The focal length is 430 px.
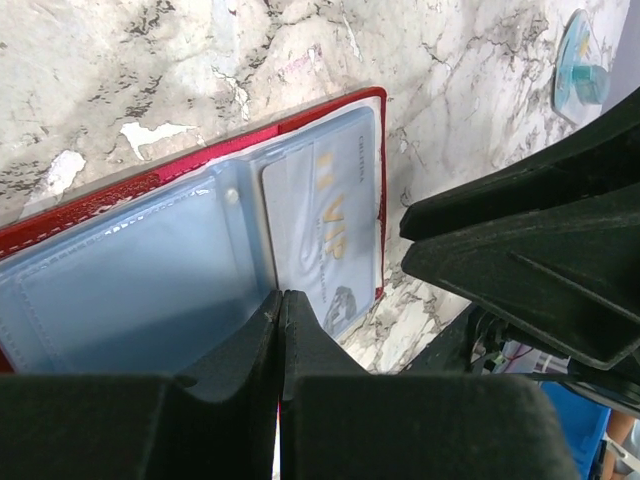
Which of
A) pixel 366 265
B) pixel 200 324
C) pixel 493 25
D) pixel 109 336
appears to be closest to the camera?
pixel 109 336

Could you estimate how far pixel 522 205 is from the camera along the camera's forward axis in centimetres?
17.0

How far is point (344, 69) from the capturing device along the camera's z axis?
0.526ft

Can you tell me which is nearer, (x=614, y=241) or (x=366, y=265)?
(x=614, y=241)

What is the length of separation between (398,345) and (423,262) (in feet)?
0.42

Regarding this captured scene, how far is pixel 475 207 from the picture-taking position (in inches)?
6.75

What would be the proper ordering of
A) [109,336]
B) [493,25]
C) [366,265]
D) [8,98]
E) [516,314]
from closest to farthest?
1. [8,98]
2. [109,336]
3. [516,314]
4. [366,265]
5. [493,25]

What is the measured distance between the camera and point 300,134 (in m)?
0.14

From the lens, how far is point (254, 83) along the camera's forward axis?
131 mm

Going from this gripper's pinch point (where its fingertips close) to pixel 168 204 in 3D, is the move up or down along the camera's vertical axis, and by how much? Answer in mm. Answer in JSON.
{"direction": "up", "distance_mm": 30}

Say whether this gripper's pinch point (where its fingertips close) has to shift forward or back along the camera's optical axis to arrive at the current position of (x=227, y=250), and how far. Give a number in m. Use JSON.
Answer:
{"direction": "back", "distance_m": 0.019}

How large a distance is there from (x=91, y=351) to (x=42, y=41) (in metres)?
0.07

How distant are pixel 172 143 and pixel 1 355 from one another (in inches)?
2.50

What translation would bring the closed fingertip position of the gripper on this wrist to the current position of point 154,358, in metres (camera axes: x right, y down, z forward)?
(-0.033, 0.012, -0.031)

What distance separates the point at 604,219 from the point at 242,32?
120 millimetres

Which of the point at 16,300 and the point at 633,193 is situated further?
the point at 633,193

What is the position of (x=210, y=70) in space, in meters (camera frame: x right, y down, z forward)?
(-0.030, -0.046, 0.118)

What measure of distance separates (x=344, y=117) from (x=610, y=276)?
0.354ft

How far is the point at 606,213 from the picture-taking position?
0.436 ft

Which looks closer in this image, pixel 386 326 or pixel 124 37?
pixel 124 37

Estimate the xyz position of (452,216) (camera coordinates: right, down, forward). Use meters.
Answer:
(0.053, -0.009, 0.174)

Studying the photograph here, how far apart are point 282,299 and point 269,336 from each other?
0.03m

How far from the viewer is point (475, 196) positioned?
16.9cm

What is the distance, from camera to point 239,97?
0.13 metres

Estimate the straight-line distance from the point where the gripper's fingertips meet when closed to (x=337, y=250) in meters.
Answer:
0.03

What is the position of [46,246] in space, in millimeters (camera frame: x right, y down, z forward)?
(-60, 1, 92)

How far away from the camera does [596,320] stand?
15.8 cm
